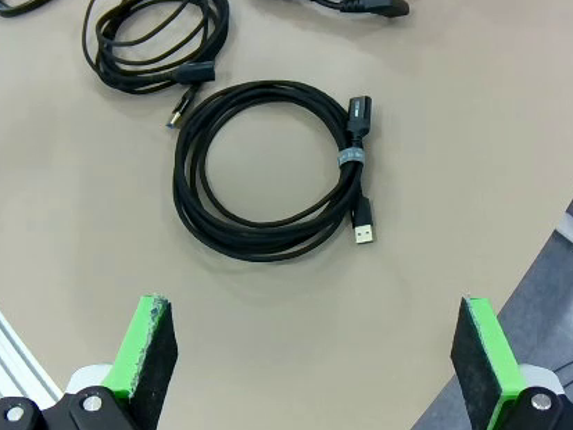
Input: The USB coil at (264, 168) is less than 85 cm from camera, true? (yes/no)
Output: yes
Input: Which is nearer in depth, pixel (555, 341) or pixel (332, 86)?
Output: pixel (332, 86)
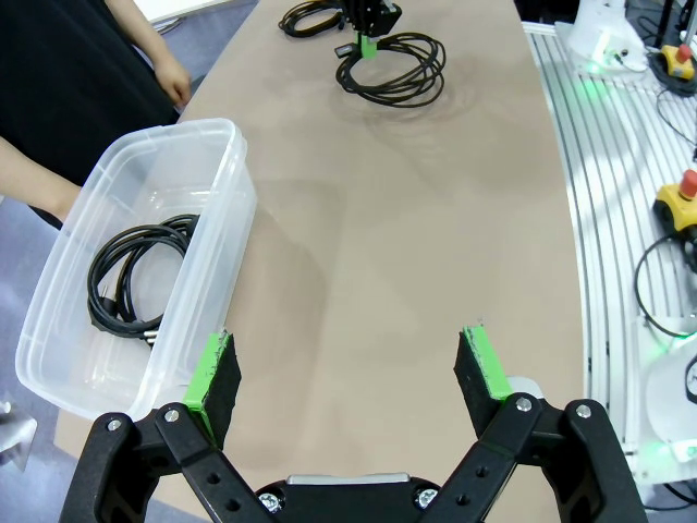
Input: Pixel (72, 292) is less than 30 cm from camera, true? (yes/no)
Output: no
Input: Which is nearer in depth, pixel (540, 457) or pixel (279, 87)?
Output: pixel (540, 457)
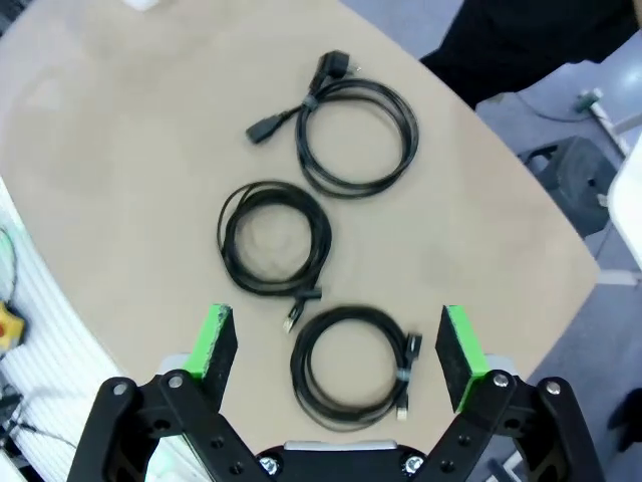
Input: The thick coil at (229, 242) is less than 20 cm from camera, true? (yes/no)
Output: no
